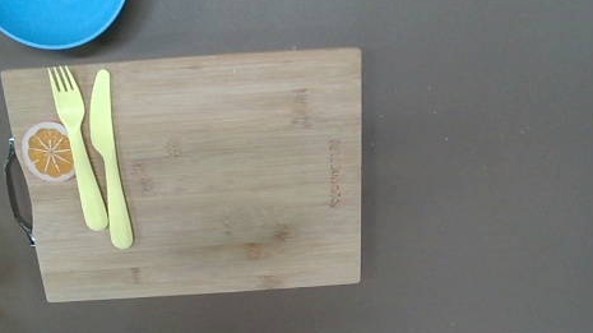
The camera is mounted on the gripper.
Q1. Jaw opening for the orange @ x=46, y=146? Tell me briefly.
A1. From the image, the width of the orange @ x=46, y=146 is estimated at 0.046 metres.

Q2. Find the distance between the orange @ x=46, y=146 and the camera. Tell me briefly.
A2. Along the camera's viewing axis, the orange @ x=46, y=146 is 0.461 metres out.

